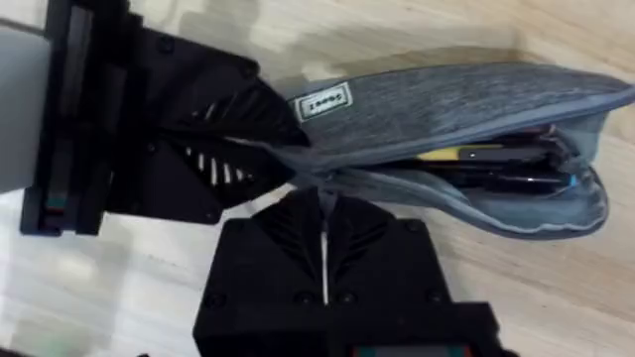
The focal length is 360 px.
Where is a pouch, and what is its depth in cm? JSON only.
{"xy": [378, 118], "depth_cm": 21.2}
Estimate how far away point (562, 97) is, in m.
0.187
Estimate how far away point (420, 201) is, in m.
0.223
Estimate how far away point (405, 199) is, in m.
0.223
